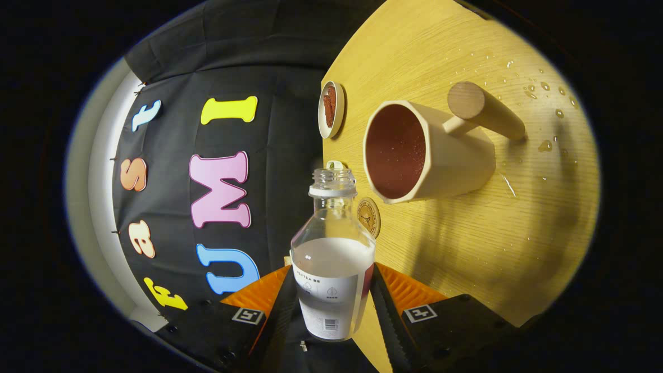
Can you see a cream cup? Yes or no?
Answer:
Yes.
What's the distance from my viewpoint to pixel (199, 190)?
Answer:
663 mm.
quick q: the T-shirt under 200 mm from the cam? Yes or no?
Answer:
I can't find the T-shirt in this picture.
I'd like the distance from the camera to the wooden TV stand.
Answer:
No wooden TV stand in view, so I can't say.
